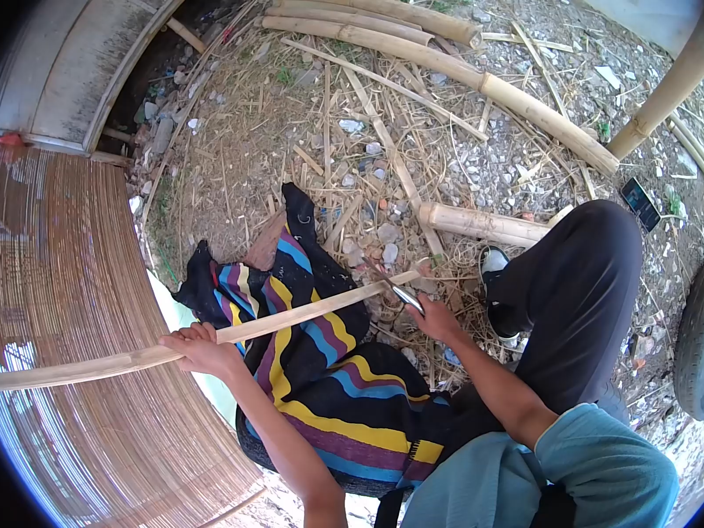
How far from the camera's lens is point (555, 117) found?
502 millimetres

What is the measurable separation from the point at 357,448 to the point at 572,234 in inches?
17.09

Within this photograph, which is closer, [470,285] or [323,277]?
[470,285]

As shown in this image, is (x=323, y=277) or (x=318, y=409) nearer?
(x=318, y=409)

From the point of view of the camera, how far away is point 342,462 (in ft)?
1.16

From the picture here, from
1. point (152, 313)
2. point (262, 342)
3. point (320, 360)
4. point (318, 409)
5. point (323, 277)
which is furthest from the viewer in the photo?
point (152, 313)

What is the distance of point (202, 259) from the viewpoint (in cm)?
102.4

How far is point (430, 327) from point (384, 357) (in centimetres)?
19.7

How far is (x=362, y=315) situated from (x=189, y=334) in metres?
0.48

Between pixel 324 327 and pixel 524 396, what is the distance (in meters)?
0.47

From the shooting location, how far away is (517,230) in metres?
0.56

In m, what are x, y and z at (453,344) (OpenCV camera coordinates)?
(0.193, 0.157, 0.477)

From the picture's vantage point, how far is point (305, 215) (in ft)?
2.61

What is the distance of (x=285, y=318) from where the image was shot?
17.51 inches

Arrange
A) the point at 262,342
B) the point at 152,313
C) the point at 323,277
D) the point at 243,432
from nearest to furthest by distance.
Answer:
the point at 243,432 < the point at 262,342 < the point at 323,277 < the point at 152,313

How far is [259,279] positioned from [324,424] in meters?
0.61

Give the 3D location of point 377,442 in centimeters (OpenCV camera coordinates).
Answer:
(3.7, 29.4, 37.4)

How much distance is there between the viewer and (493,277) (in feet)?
1.95

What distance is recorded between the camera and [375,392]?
0.51 metres

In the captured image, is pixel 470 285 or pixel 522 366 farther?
pixel 470 285

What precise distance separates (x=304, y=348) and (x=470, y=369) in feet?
1.12

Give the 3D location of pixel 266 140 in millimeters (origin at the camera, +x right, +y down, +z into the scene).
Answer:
(-332, -465, 920)

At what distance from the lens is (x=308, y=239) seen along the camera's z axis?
2.601ft
